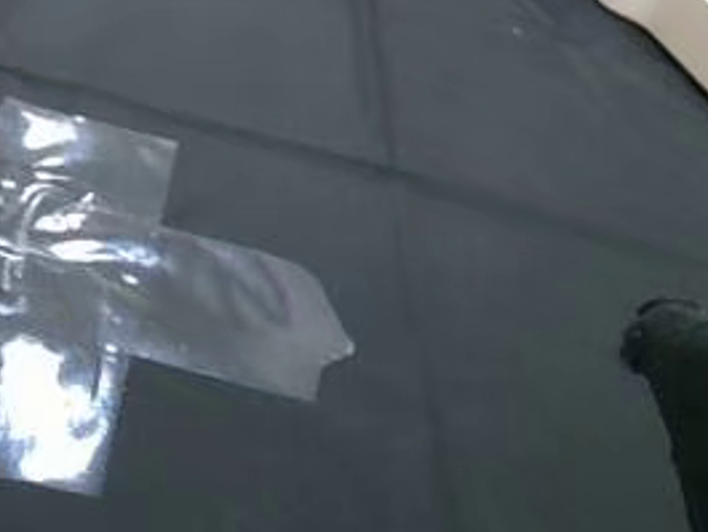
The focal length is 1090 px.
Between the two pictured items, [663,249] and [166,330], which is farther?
[663,249]

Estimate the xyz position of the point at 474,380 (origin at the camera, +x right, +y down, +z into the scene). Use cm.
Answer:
(3.1, 3.0, 29.3)

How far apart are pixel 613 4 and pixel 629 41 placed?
4.6 cm

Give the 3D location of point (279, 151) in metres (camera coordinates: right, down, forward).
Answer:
(-0.025, -0.038, 0.359)

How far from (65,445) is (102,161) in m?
0.12

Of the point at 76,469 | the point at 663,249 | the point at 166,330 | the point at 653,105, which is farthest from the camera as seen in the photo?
the point at 653,105

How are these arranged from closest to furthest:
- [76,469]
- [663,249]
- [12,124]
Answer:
[76,469] < [12,124] < [663,249]

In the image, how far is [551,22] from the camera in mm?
574

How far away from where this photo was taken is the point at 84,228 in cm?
28.9

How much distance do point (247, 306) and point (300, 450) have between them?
50 millimetres

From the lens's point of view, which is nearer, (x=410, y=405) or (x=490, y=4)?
(x=410, y=405)

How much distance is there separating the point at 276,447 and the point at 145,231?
0.08 m

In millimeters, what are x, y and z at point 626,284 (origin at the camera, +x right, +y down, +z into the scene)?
(88, 6, 365)

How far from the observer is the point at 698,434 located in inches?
3.84

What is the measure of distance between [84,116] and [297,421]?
137mm

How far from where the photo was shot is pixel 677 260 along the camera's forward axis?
0.39 metres

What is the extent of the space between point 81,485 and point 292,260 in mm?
108

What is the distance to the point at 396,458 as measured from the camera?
0.850 ft

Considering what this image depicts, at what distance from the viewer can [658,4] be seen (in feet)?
2.05

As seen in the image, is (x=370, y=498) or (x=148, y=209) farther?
(x=148, y=209)

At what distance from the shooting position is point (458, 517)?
25.0 cm

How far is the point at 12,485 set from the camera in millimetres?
214

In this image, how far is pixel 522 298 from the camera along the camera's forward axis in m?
0.34
